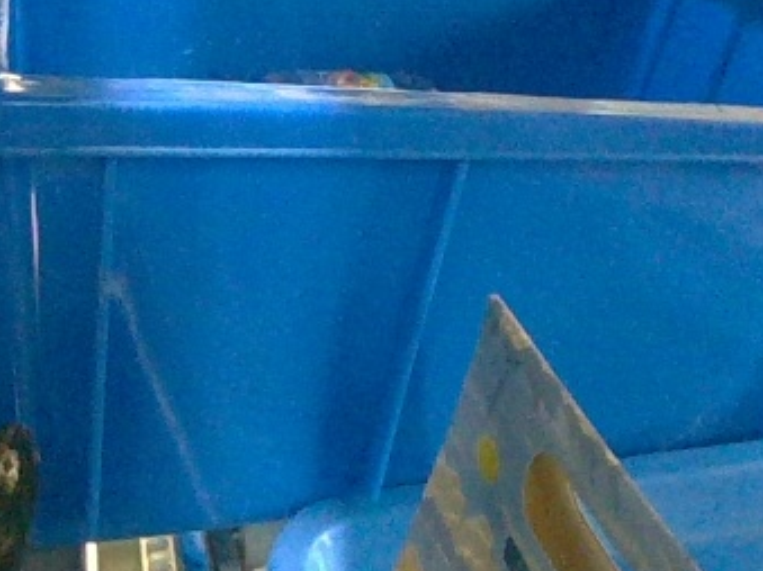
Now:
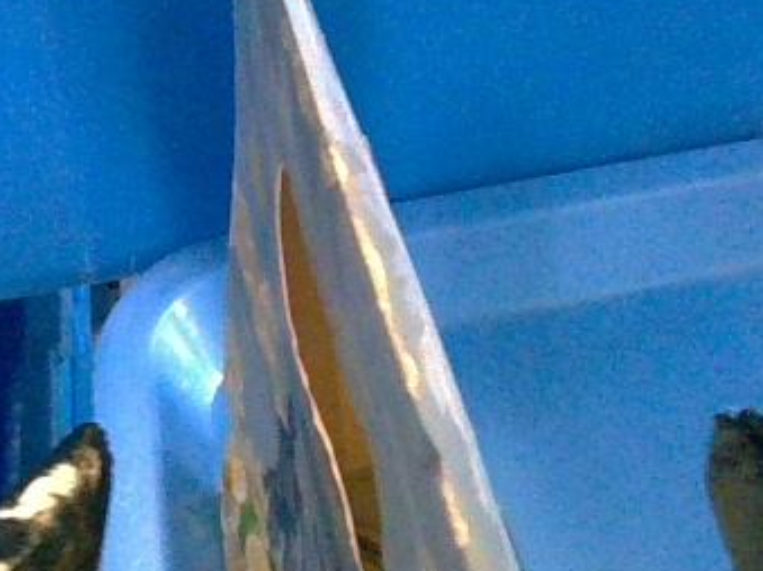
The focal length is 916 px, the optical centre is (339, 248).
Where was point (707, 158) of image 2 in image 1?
[681, 457]
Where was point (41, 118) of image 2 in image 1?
[270, 399]
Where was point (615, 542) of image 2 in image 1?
out of view
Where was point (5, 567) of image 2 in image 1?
on the gripper
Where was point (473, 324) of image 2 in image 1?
hidden
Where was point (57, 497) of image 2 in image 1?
on the gripper
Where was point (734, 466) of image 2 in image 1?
on the gripper
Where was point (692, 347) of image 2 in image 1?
out of view
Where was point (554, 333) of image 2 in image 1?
out of view
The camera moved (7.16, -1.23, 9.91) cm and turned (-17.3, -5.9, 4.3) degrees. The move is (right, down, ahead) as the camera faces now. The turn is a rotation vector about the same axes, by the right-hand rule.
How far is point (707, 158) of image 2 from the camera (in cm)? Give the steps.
In image 1: (681, 457)
Lens distortion: small
With the camera's turn undone = (681, 457) rotated by (17.3, 5.9, -4.3) degrees = (791, 149)
Shift in x = 791 - 707 = 84 px
Pixels from centre = 791 - 339 = 452 px
Depth = (focal length * move right - pixels from centre * move ahead) / shift = (916 * 7.16 - 452 * 9.91) / 84 = (6558.56 - 4479.32) / 84 = 2079.24 / 84 = 24.8 cm
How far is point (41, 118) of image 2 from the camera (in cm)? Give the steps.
In image 1: (270, 399)
Lens distortion: small
With the camera's turn undone = (270, 399) rotated by (17.3, 5.9, -4.3) degrees = (366, 121)
Shift in x = 366 - 41 = 325 px
Pixels from centre = 366 - 339 = 27 px
Depth = (focal length * move right - pixels from centre * move ahead) / shift = (916 * 7.16 - 27 * 9.91) / 325 = (6558.56 - 267.57) / 325 = 6290.99 / 325 = 19.4 cm
